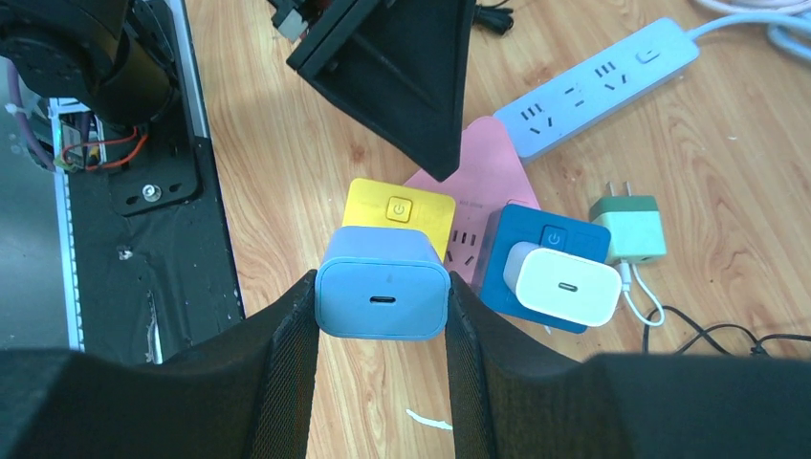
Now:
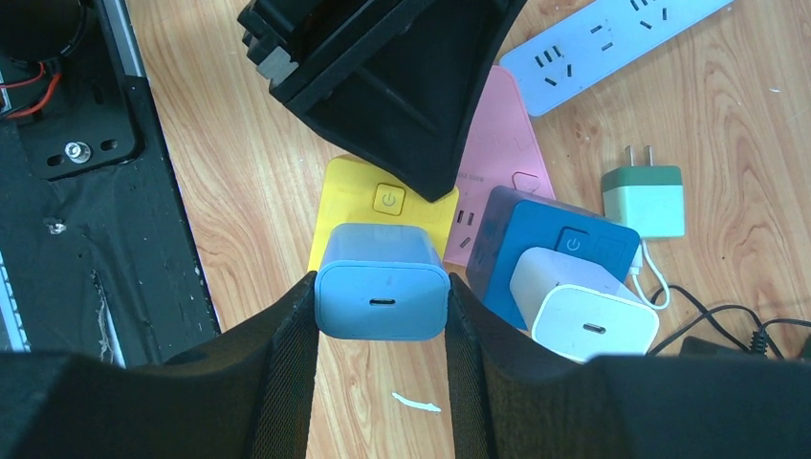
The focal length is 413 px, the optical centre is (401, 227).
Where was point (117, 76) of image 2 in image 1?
[189, 136]
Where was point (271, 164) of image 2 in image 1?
[304, 203]
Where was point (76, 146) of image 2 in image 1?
[151, 188]
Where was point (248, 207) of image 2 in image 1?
[283, 239]
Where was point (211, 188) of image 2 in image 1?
[254, 223]
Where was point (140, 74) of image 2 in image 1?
[205, 135]
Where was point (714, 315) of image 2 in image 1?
[711, 334]
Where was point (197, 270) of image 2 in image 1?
[236, 292]
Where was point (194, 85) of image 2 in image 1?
[247, 143]
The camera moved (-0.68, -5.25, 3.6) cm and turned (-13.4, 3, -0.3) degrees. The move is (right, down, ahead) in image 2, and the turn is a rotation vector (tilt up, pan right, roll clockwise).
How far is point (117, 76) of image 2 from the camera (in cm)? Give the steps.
Match in image 1: (189, 136)
Lens distortion: small
With the camera's turn undone = (189, 136) rotated by (13.4, -3, 0.3) degrees = (142, 21)
Shift in y = 21 - 76 = -55 px
Pixels from centre = 21 - 227 = -206 px
Depth = (focal length * move down - pixels from centre * move ahead) / shift = (413 * (-5.25) - (-206) * 3.6) / (-55) = (-2168.25 - (-741.6)) / (-55) = -1426.65 / (-55) = 25.9 cm
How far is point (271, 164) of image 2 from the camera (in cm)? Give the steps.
Match in image 1: (304, 203)
Lens distortion: small
With the camera's turn undone = (304, 203) rotated by (13.4, -3, 0.3) degrees = (276, 101)
Shift in y = 101 - 164 = -63 px
Pixels from centre = 101 - 227 = -126 px
Depth = (focal length * move down - pixels from centre * move ahead) / shift = (413 * (-5.25) - (-126) * 3.6) / (-63) = (-2168.25 - (-453.6)) / (-63) = -1714.65 / (-63) = 27.2 cm
